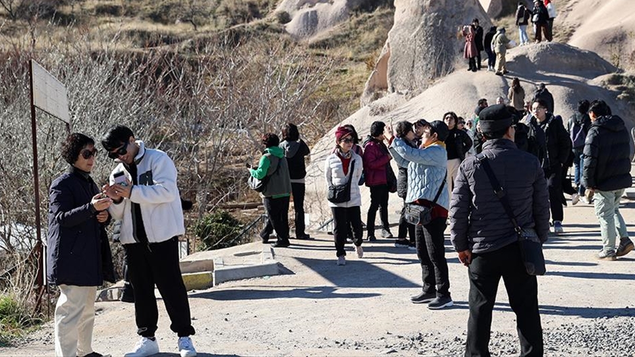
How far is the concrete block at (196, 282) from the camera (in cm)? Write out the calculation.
Edge pixels: (183, 281), (213, 278)
Actual span ≈ 32.9 cm
Span in the image = √((213 - 183)² + (281 - 278)²) = 30 px
Focal length ≈ 860 px
Distance from the camera = focal length × actual span / span in the image = 860 × 32.9 / 30 = 943.1 cm
